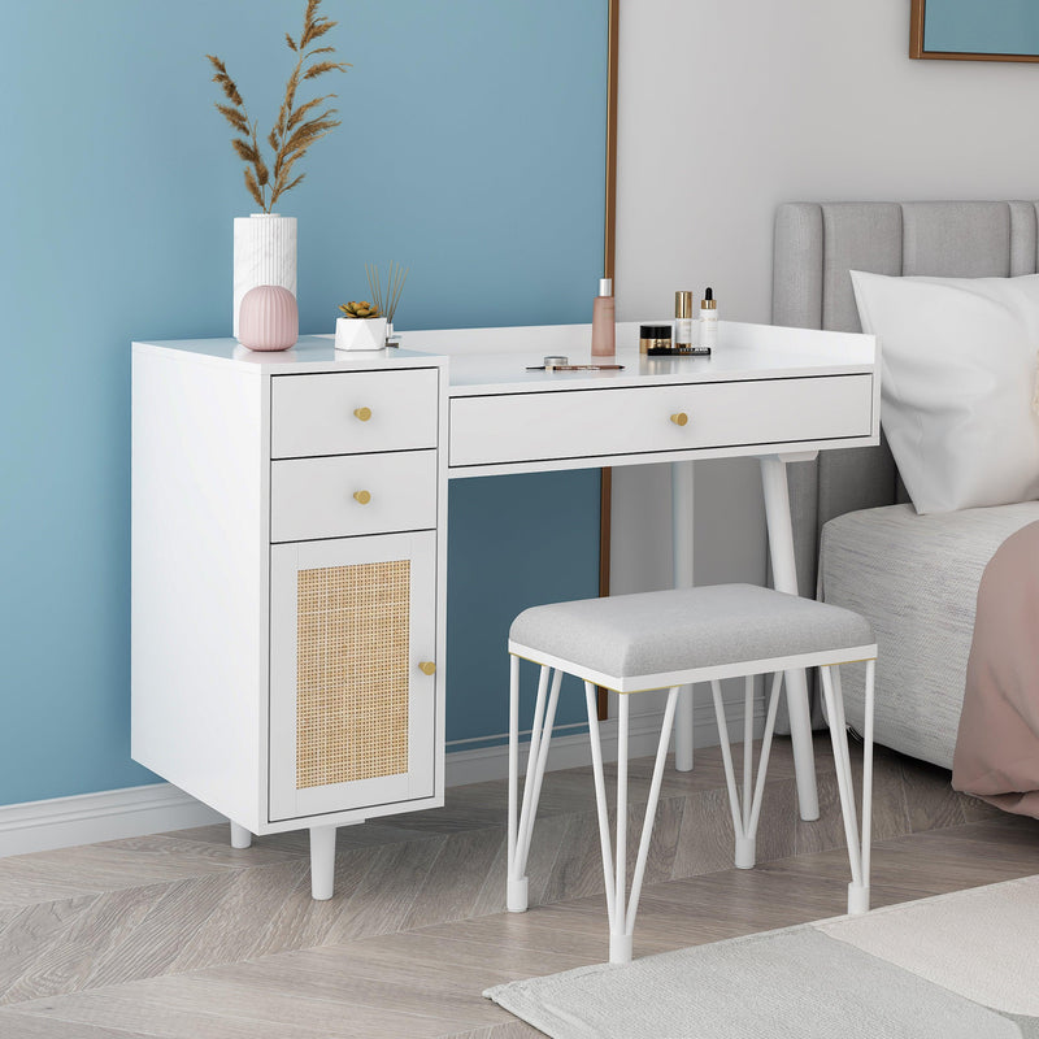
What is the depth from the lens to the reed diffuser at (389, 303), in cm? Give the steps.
Edges: (389, 264), (396, 343)
True span across the view ≈ 13.6 cm
Span in the image = √((396 − 389)² + (343 − 264)²) = 79 px
Focal length ≈ 1580 px
Depth = focal length × true span / span in the image = 1580 × 13.6 / 79 = 272.0 cm
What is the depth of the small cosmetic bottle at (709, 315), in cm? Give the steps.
Edges: (710, 287), (708, 349)
True span across the view ≈ 11.1 cm
Span in the image = √((710 − 708)² + (349 − 287)²) = 62 px
Depth = focal length × true span / span in the image = 1580 × 11.1 / 62 = 282.9 cm
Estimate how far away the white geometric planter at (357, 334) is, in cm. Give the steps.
Edges: (334, 334), (387, 334)
True span across the view ≈ 7.7 cm
Span in the image = 387 − 334 = 53 px
Depth = focal length × true span / span in the image = 1580 × 7.7 / 53 = 229.5 cm
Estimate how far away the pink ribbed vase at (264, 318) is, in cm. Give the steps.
Edges: (268, 285), (268, 351)
True span across the view ≈ 9.7 cm
Span in the image = 351 − 285 = 66 px
Depth = focal length × true span / span in the image = 1580 × 9.7 / 66 = 232.2 cm
